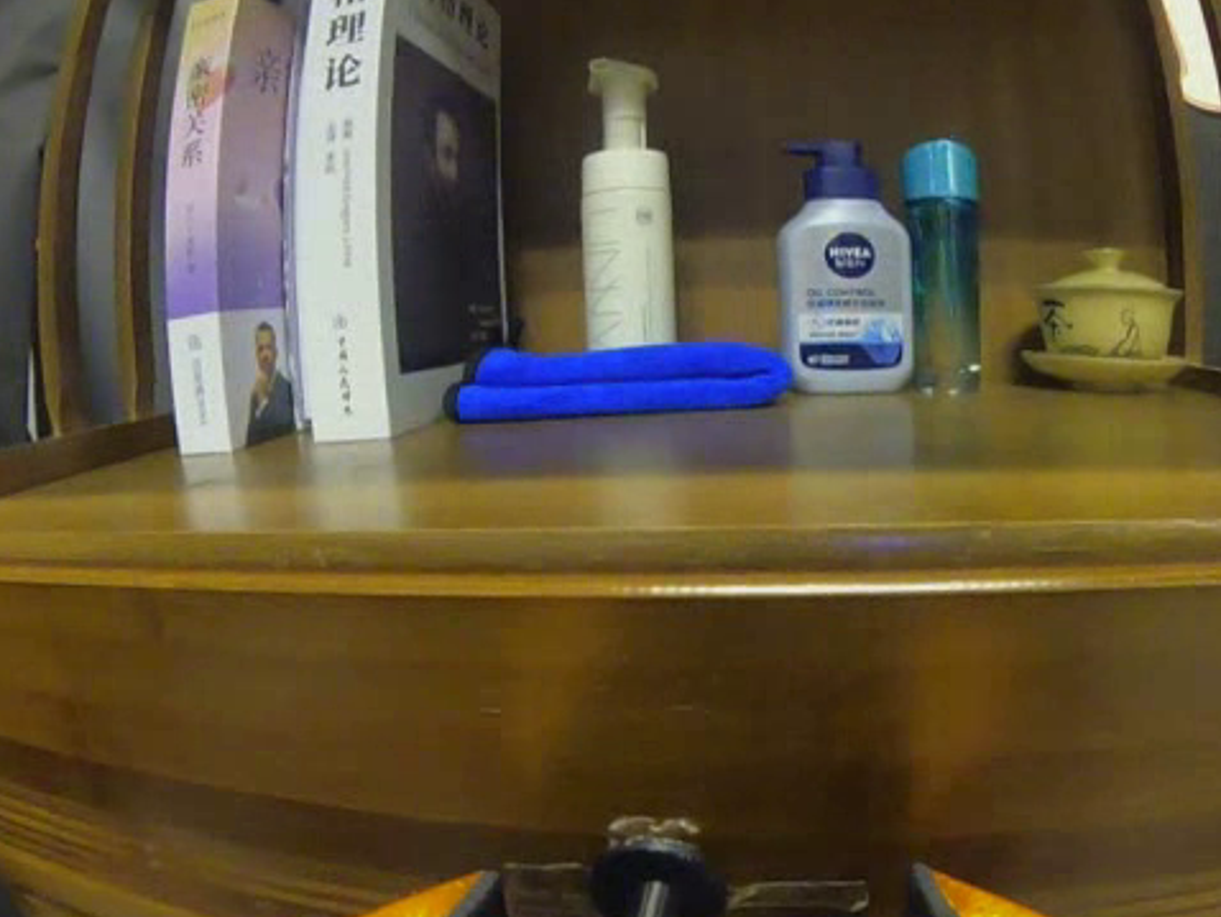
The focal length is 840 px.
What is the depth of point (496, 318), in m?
0.408
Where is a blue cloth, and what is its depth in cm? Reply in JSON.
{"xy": [698, 376], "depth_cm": 32.8}
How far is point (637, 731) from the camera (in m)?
0.155
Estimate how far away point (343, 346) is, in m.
0.280
